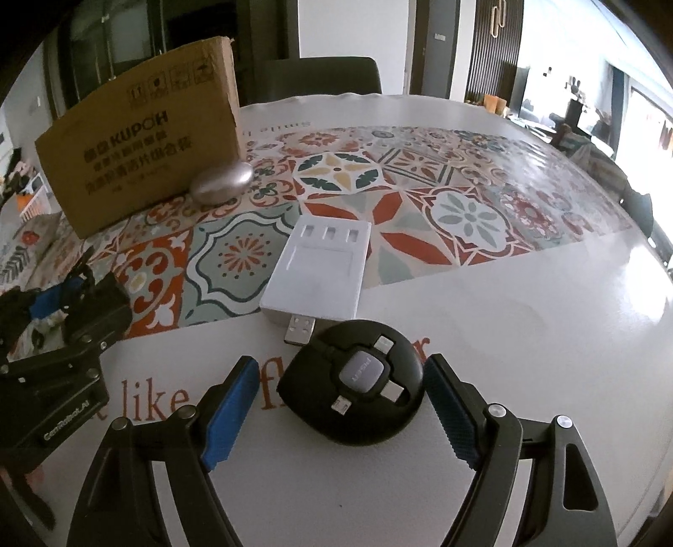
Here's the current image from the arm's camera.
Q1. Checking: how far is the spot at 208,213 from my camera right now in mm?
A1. 199

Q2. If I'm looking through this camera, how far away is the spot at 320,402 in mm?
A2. 89

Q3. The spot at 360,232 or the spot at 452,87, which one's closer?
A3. spot at 360,232

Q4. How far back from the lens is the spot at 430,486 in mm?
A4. 86

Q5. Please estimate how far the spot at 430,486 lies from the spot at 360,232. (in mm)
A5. 143

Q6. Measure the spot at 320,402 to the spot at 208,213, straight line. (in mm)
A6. 188

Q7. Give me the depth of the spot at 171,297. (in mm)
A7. 146

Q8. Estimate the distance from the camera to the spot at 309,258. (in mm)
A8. 142

